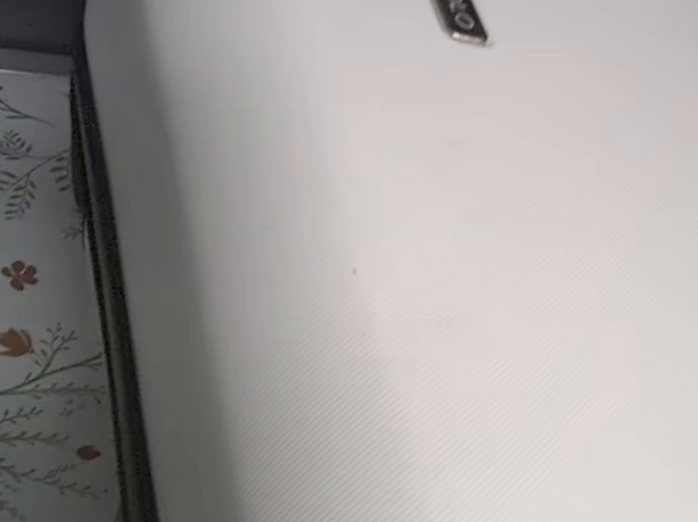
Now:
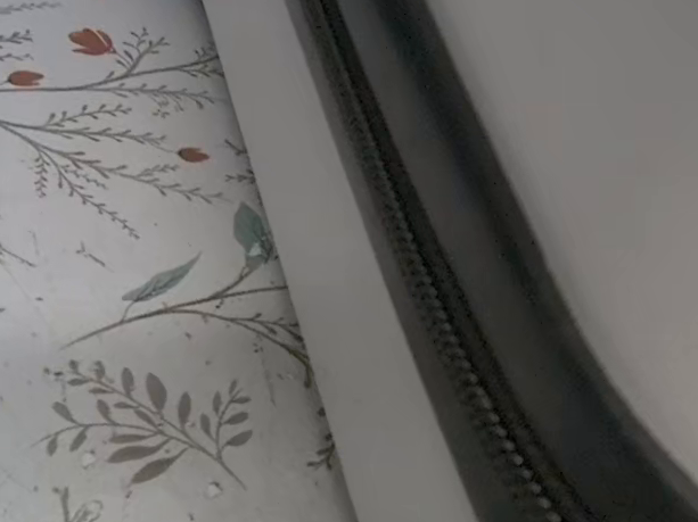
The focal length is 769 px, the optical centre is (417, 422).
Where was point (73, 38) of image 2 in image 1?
[0, 339]
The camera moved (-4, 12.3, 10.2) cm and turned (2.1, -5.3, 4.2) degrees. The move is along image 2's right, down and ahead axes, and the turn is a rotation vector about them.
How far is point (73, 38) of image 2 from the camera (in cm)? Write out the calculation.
In image 1: (0, 339)
Lens distortion: small, but non-square pixels can throw off triangulation
Estimated depth ≈ 28.1 cm
